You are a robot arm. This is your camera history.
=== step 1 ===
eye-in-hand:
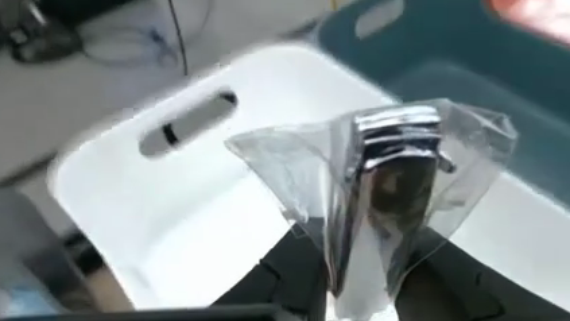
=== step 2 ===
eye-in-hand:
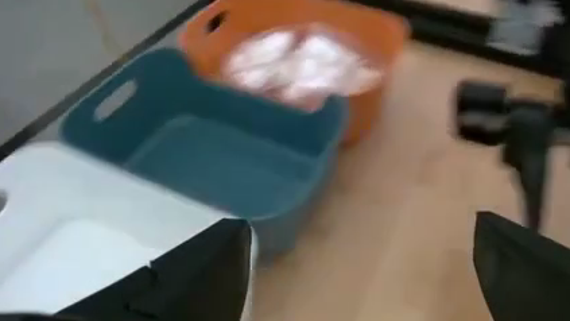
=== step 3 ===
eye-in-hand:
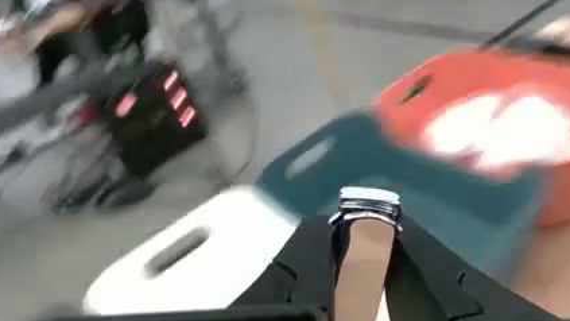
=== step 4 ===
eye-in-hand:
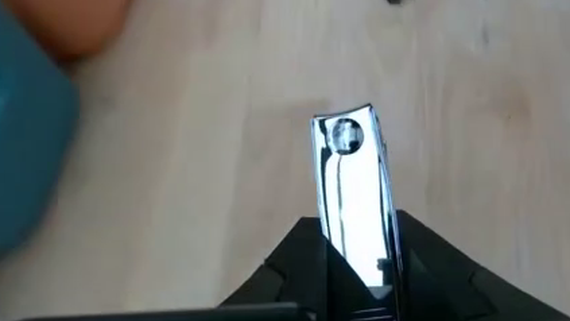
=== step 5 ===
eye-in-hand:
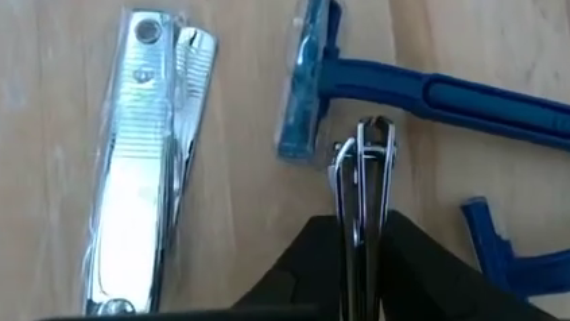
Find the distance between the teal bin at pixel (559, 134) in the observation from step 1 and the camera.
26.9 cm
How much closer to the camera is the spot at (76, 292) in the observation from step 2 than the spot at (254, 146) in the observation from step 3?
196.3 cm
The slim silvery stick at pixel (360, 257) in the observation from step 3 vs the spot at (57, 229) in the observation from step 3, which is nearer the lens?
the slim silvery stick at pixel (360, 257) in the observation from step 3
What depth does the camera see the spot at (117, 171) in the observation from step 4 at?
25.2 cm
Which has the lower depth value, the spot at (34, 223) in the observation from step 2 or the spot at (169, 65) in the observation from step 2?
the spot at (34, 223) in the observation from step 2
